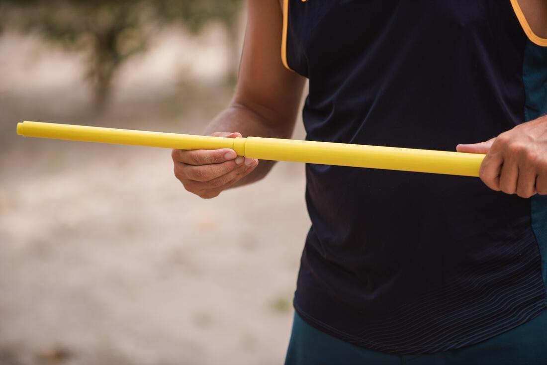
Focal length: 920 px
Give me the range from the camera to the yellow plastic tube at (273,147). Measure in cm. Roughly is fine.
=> 125 centimeters
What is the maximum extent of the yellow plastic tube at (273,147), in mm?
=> 620 millimeters
